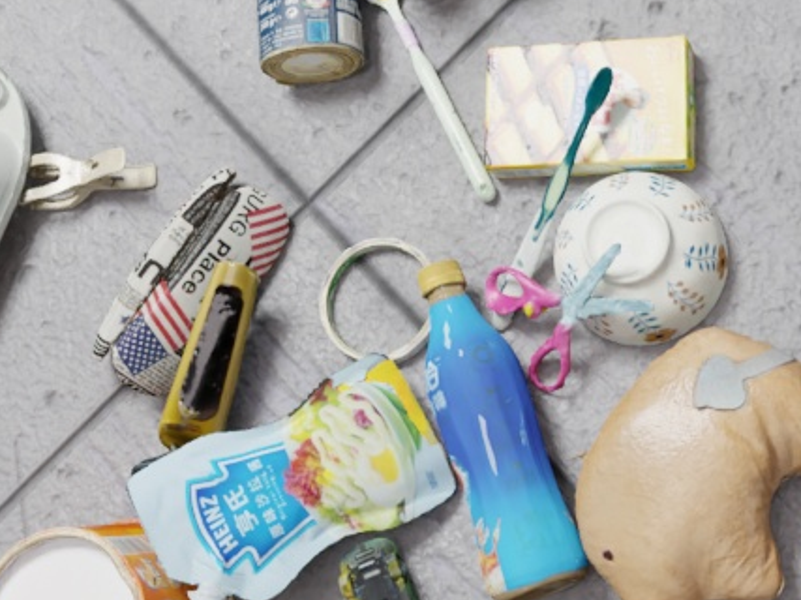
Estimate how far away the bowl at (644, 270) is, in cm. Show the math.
Edges: (552, 258), (728, 258)
Physical size across the view ≈ 11.3 cm
Size in the image = 728 − 552 = 176 px
Focal length ≈ 1720 px
Depth = focal length × physical size ÷ size in the image = 1720 × 11.3 ÷ 176 = 110.4 cm
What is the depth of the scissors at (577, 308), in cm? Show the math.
Edges: (494, 314), (619, 245)
Physical size across the view ≈ 9.1 cm
Size in the image = √((619 − 494)² + (314 − 245)²) = 143 px
Depth = focal length × physical size ÷ size in the image = 1720 × 9.1 ÷ 143 = 109.5 cm
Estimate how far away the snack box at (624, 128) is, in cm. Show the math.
Edges: (484, 110), (693, 102)
Physical size across the view ≈ 14.1 cm
Size in the image = √((693 − 484)² + (110 − 102)²) = 209 px
Depth = focal length × physical size ÷ size in the image = 1720 × 14.1 ÷ 209 = 116.0 cm
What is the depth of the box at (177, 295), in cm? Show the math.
Edges: (267, 193), (111, 369)
Physical size across the view ≈ 16.3 cm
Size in the image = √((267 − 111)² + (369 − 193)²) = 235 px
Depth = focal length × physical size ÷ size in the image = 1720 × 16.3 ÷ 235 = 119.3 cm
